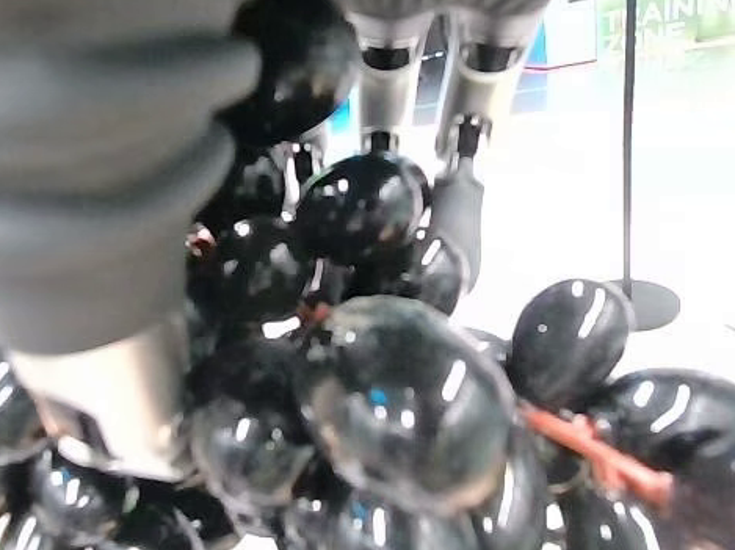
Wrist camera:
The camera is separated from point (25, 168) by 0.081 m.
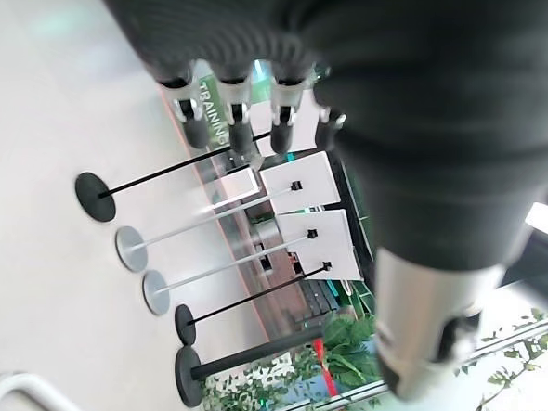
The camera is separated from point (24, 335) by 0.751 m.
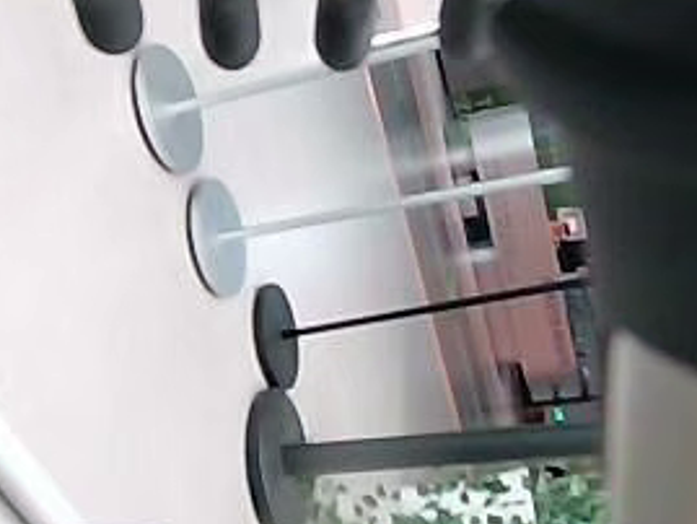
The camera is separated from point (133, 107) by 1.371 m.
